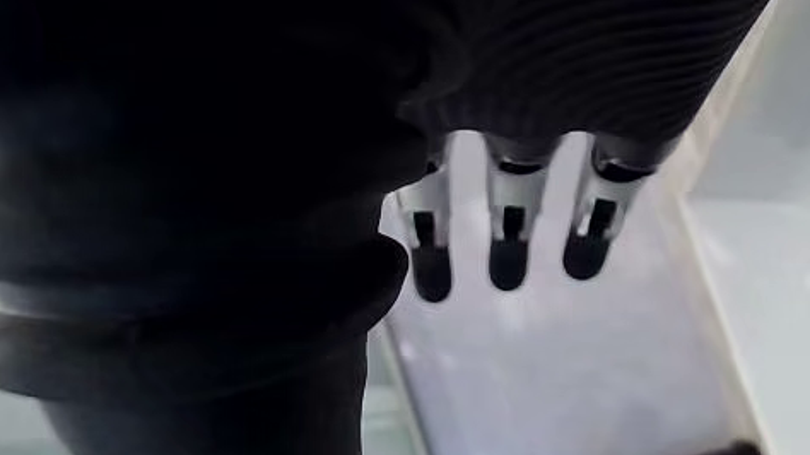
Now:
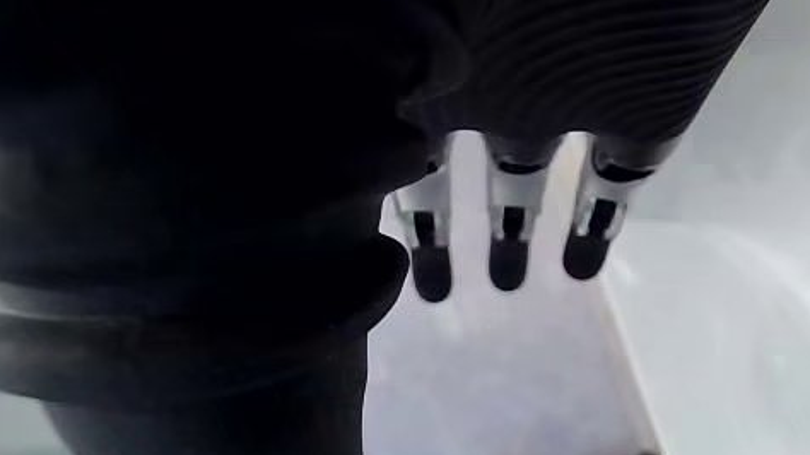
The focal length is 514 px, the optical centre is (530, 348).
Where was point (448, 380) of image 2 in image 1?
[536, 368]
